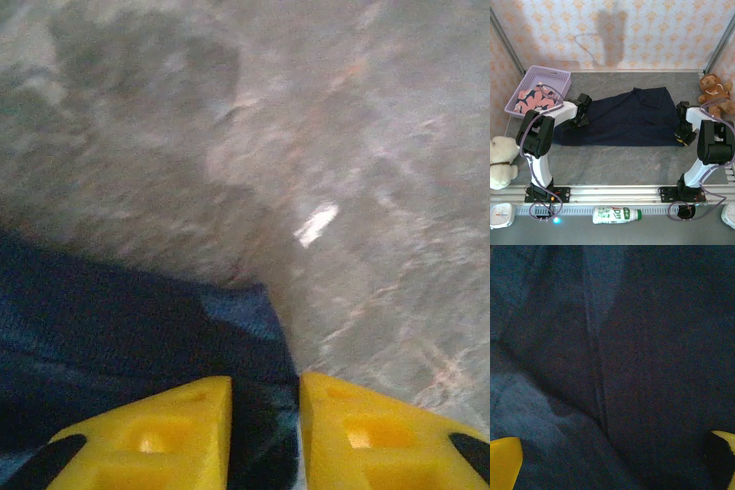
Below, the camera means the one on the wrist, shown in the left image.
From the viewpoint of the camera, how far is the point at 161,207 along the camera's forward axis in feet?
0.254

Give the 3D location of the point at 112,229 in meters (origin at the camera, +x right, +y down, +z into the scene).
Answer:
(-0.025, -0.003, 0.077)

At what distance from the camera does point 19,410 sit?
8.0cm

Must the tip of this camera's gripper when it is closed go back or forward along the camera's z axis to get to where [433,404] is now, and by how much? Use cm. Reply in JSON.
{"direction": "forward", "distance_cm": 2.1}

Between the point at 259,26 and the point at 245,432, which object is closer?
the point at 259,26

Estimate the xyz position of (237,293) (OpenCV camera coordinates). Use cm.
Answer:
(-0.2, 1.0, 8.6)

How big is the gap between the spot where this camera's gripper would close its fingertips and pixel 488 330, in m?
0.066

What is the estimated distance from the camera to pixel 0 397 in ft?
0.256

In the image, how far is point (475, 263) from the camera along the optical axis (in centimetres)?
9.9

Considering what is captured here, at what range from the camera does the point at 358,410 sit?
71 mm

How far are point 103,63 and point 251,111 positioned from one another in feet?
0.087

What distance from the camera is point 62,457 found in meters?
0.060

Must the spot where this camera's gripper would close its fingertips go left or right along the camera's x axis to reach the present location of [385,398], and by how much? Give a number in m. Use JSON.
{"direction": "right", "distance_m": 0.021}

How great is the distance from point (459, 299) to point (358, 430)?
2.04 inches

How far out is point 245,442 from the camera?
96 mm

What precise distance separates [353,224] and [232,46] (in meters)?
0.044

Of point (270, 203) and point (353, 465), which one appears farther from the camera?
point (270, 203)

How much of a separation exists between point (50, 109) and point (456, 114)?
3.13 inches

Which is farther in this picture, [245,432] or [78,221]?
[245,432]

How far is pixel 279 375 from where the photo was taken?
0.302 feet

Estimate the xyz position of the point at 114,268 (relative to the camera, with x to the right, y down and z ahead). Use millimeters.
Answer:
(-25, 4, 79)

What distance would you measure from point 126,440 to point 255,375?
32mm

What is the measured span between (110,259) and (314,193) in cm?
4.3

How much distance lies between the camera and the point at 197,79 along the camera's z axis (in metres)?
0.071

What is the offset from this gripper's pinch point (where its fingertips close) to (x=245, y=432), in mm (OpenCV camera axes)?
(-5, 10, 2)
